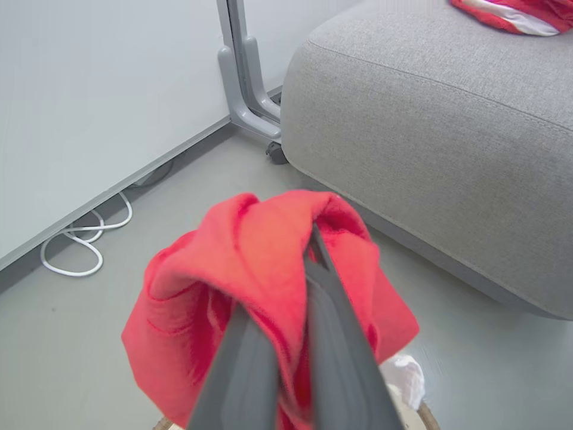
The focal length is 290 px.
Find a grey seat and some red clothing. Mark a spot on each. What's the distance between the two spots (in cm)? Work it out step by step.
Grey seat: pixel (494, 136), depth ~ 31.1 cm
Red clothing: pixel (231, 261), depth ~ 7.4 cm
Offset in the image plane ~ 24.4 cm
Depth offset = 31.1 - 7.4 = 23.7 cm
Distance = sqrt(offset in the image plane**2 + depth offset**2) = sqrt(24.4**2 + 23.7**2) = 34.0 cm
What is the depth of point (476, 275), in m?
0.434
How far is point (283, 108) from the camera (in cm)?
51.7
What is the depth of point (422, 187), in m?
0.395
